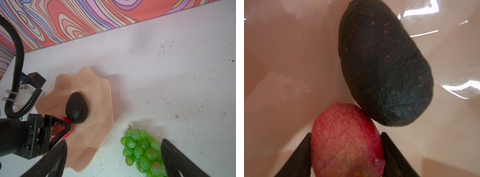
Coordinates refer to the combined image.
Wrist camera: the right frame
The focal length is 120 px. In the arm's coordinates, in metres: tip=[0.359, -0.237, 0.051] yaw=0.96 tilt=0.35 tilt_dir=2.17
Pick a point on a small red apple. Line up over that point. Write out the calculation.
Small red apple: at (345, 153)
Where the gripper would land: (343, 142)
Offset right in the image: about -0.003 m
Offset up in the image: about 0.009 m, after correcting for the viewing angle (in raw pixels, the point is below the landing spot)
Image right, in the arm's axes = (cos(yaw), sin(yaw)) = (cos(0.96), sin(0.96)) = (0.574, 0.819)
Image up, in the arm's axes = (-sin(yaw), cos(yaw)) = (-0.819, 0.574)
Move = offset right * image right + offset up * image up = -0.003 * (0.574, 0.819) + 0.009 * (-0.819, 0.574) = (-0.009, 0.003) m
New position = tip + move = (0.359, -0.237) + (-0.009, 0.003) = (0.350, -0.234) m
Length of the move = sqrt((-0.009)^2 + 0.003^2) = 0.009 m
Lined up to begin with (within 0.02 m)? 0.009 < 0.02, so yes
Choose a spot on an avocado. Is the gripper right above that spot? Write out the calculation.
Avocado: at (382, 63)
Where the gripper would land: (343, 142)
Offset right in the image: about 0.023 m
Offset up in the image: about 0.058 m
Image right, in the arm's axes = (cos(yaw), sin(yaw)) = (cos(0.96), sin(0.96)) = (0.574, 0.819)
Image up, in the arm's axes = (-sin(yaw), cos(yaw)) = (-0.819, 0.574)
Move = offset right * image right + offset up * image up = 0.023 * (0.574, 0.819) + 0.058 * (-0.819, 0.574) = (-0.034, 0.052) m
New position = tip + move = (0.359, -0.237) + (-0.034, 0.052) = (0.325, -0.185) m
Length of the move = sqrt((-0.034)^2 + 0.052^2) = 0.062 m
Lined up (within 0.02 m)? 0.062 >= 0.02, so no
